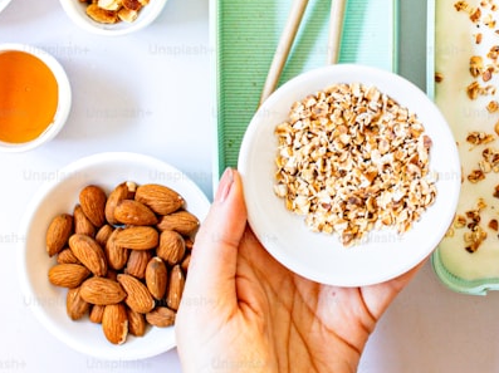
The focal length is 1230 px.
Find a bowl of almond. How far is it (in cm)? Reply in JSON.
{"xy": [111, 254], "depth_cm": 55.7}
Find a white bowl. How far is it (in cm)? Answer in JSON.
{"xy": [328, 248], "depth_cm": 52.3}
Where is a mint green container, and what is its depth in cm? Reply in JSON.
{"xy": [455, 104], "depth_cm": 55.8}
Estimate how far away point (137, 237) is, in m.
0.553
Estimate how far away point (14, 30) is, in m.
0.579
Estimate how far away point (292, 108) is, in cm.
52.5
